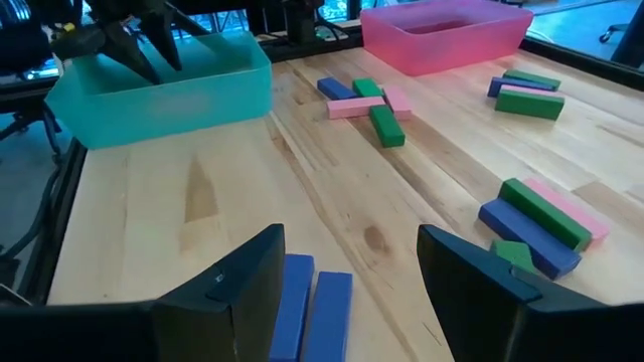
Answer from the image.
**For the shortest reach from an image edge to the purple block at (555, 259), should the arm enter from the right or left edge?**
Right.

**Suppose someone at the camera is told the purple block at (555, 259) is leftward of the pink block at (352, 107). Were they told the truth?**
No.

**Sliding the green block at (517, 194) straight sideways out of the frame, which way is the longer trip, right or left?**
Left.

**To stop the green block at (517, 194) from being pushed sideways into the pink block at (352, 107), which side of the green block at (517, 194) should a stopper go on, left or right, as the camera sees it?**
Left.

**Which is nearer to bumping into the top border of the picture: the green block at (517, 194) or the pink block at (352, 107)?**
The pink block.

